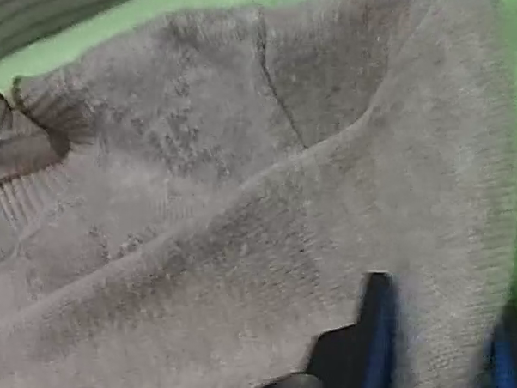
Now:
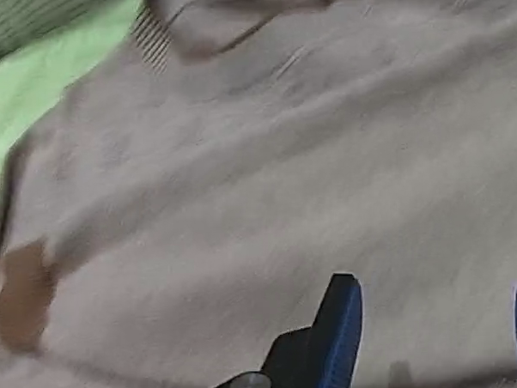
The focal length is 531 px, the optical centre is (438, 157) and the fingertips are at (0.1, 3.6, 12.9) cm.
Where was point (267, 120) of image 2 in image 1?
[17, 311]
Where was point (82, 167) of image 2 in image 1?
out of view
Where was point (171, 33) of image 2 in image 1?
out of view
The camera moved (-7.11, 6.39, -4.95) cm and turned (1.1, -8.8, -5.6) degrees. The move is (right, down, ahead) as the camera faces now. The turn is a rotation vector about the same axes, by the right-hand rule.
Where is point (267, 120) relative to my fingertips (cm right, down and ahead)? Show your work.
In image 1: (17, 311)
Lens distortion: too large to triangulate
Estimated depth ≈ 22.2 cm
Right of the camera ≈ -7.4 cm
Down from the camera ≈ -1.6 cm
From the fingertips = (right, down, depth) - fingertips = (-7.4, -1.6, 22.2) - (0.1, 3.6, 12.9) = (-7.5, -5.2, 9.3) cm
Between the fingers? no
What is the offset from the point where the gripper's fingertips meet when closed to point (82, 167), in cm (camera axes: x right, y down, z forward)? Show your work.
In image 1: out of view, so can't triangulate
Estimated depth ≈ 26.7 cm
Right of the camera ≈ -21.4 cm
Down from the camera ≈ 0.6 cm
From the fingertips = (right, down, depth) - fingertips = (-21.4, 0.6, 26.7) - (0.1, 3.6, 12.9) = (-21.5, -3.0, 13.8) cm
Between the fingers? no
